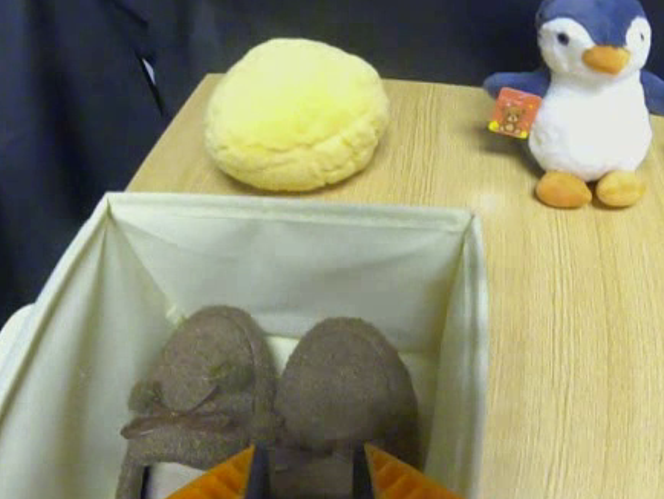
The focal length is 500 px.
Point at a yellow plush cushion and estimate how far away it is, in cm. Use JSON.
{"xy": [297, 114], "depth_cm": 38.5}
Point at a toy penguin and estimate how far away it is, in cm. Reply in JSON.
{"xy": [594, 95], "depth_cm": 35.2}
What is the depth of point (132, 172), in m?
0.877
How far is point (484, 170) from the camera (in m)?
0.458
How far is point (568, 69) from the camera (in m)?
0.342
